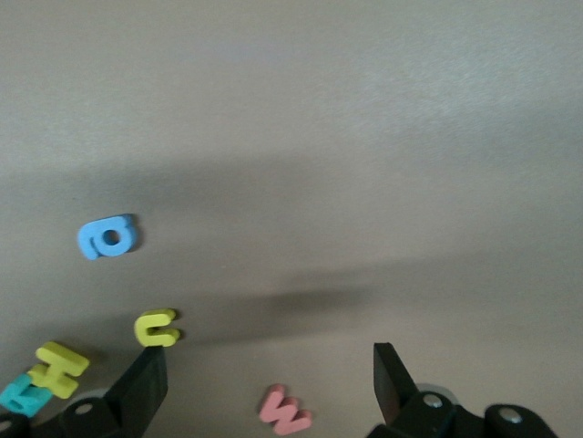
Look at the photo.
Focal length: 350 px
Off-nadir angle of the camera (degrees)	13
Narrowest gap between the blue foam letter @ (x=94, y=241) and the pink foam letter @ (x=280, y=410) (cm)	13
